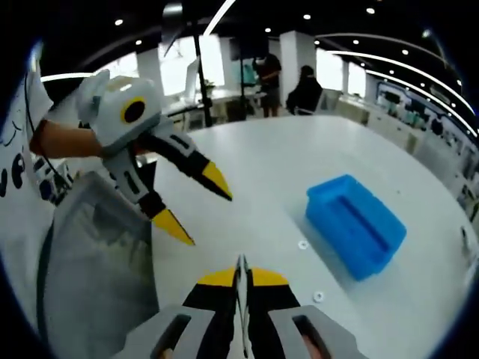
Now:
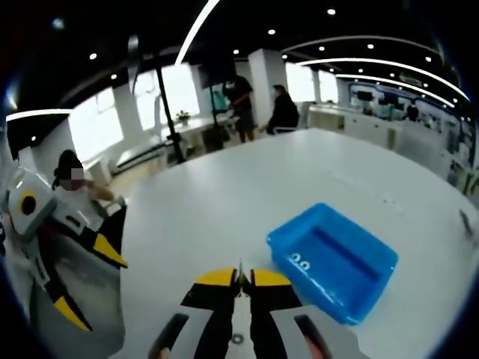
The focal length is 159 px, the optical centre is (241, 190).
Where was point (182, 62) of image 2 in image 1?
[211, 33]
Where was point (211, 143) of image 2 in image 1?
[234, 115]
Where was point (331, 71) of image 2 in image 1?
[362, 65]
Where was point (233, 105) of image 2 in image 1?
[262, 81]
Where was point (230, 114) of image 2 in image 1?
[257, 89]
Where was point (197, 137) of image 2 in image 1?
[220, 107]
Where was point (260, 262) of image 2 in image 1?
[294, 215]
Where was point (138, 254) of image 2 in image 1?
[172, 201]
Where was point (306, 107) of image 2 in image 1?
[335, 96]
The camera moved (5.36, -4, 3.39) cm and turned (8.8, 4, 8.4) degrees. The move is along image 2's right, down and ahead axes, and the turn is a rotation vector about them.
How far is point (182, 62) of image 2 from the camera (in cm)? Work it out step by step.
In image 1: (211, 33)
Lens distortion: too large to triangulate
Estimated depth ≈ 273.3 cm
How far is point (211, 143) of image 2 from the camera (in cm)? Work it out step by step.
In image 1: (234, 115)
Lens distortion: too large to triangulate
Estimated depth ≈ 248.6 cm
